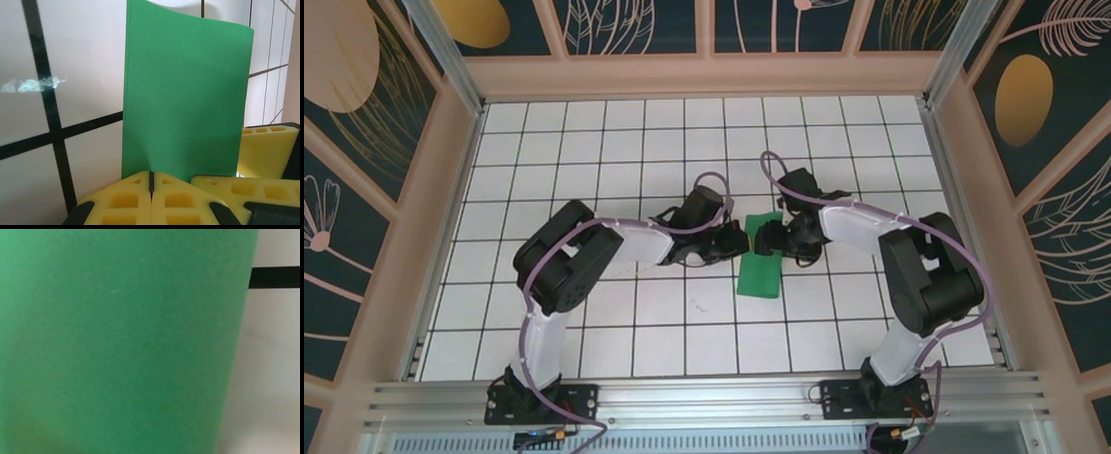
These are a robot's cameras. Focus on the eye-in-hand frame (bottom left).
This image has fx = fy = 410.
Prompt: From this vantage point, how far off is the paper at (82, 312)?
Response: 2.9 in

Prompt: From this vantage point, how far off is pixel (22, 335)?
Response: 3.3 in

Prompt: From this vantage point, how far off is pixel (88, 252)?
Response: 2.8 in

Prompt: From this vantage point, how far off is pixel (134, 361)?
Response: 2.9 in

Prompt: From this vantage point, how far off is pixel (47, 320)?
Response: 3.1 in

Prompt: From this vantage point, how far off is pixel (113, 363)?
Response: 2.9 in

